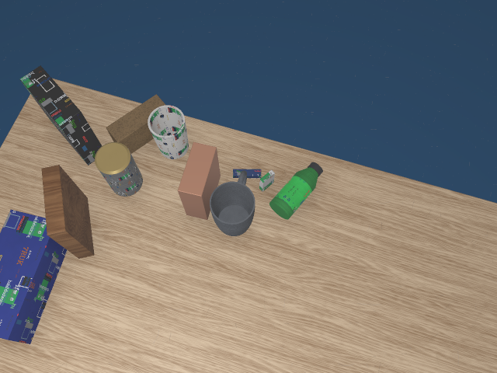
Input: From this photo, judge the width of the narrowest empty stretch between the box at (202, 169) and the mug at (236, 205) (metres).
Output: 0.010
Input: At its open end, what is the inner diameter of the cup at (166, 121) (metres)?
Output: 0.064
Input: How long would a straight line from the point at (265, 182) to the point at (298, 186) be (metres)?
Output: 0.065
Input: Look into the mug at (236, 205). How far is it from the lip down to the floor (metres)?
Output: 0.100
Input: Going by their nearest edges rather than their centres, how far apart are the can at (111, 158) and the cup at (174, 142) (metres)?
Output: 0.055
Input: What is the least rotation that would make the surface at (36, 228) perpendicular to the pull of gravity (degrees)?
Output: 0
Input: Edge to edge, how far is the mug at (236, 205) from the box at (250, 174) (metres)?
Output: 0.028
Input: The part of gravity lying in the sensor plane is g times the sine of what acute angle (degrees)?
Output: 22
